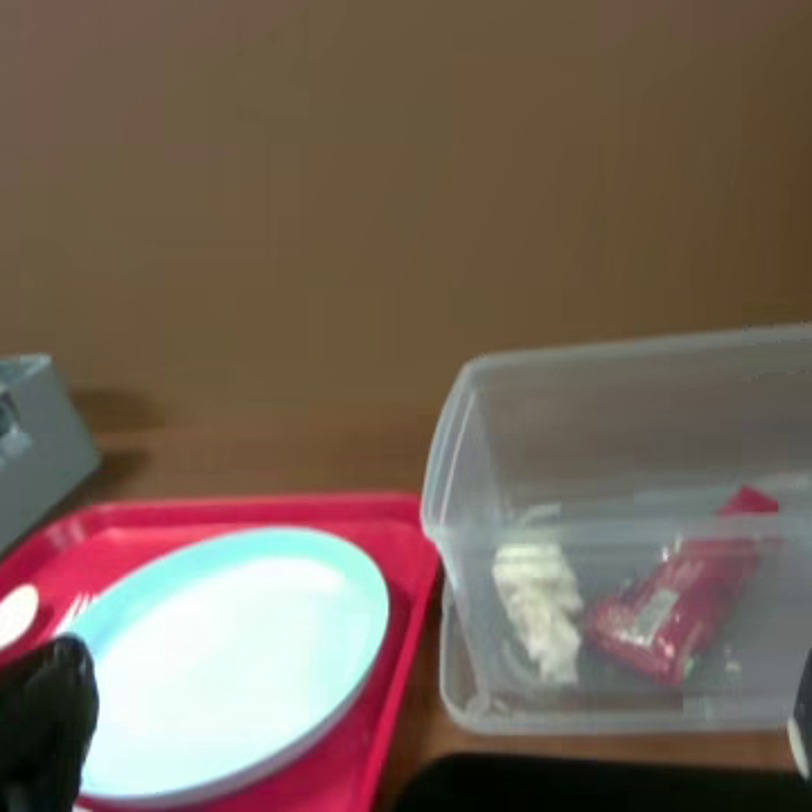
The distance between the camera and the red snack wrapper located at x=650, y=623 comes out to 29.2 cm.
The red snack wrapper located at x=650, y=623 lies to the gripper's right.
